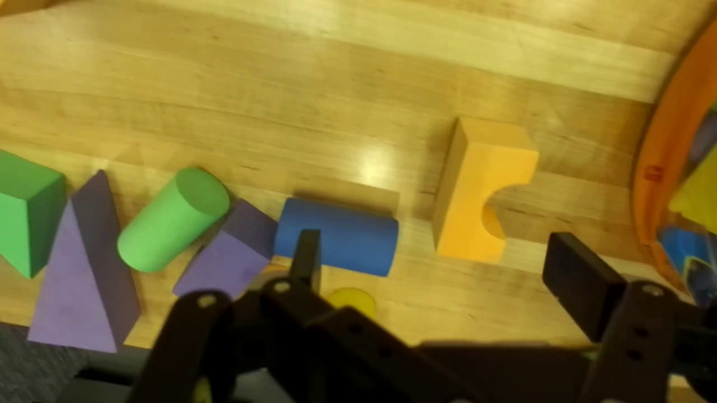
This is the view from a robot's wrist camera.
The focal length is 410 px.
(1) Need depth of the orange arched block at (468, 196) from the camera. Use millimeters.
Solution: Close to 222 millimeters.
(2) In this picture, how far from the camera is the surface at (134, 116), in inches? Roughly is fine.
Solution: Roughly 10 inches.
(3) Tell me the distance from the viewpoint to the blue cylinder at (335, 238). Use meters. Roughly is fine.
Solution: About 0.25 meters from the camera.
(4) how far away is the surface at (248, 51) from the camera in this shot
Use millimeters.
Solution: Estimated at 233 millimeters.
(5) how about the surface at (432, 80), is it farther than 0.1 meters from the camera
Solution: yes
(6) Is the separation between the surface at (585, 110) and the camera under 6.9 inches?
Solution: no
